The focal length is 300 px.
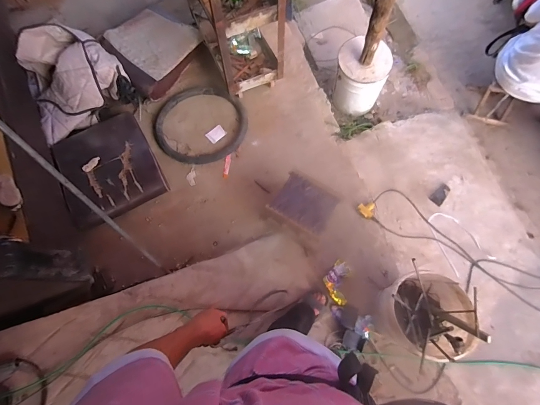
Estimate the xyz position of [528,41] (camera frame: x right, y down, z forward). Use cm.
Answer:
(123.6, -77.0, 139.6)

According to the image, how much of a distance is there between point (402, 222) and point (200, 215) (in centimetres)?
108.2

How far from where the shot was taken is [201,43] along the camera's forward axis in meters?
1.802

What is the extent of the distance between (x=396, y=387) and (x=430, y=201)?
0.962 meters

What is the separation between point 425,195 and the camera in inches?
66.37

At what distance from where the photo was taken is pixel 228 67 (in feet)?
5.021

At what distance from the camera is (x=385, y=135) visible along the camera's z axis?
5.836ft

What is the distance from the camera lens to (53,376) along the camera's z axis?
1.220m

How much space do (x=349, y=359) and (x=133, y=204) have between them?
1.346m

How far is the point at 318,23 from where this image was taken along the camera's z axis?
7.319ft

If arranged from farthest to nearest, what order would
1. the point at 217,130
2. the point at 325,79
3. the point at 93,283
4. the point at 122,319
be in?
the point at 325,79
the point at 217,130
the point at 93,283
the point at 122,319

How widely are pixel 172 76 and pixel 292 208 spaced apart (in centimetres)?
113.7

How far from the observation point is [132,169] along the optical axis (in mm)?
1574

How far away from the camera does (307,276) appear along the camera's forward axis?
1443mm

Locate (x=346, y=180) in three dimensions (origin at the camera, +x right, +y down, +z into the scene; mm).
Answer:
(385, -111, 1507)

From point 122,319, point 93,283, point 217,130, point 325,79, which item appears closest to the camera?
point 122,319

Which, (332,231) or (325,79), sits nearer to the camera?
(332,231)

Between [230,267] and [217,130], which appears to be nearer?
[230,267]

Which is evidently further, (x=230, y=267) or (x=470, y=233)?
(x=470, y=233)

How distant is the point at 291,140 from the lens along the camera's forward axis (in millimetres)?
1662

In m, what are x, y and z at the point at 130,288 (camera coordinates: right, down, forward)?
(-0.618, 0.382, 1.394)

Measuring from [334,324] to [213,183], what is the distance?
3.118 ft

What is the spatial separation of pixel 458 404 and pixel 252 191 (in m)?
1.393
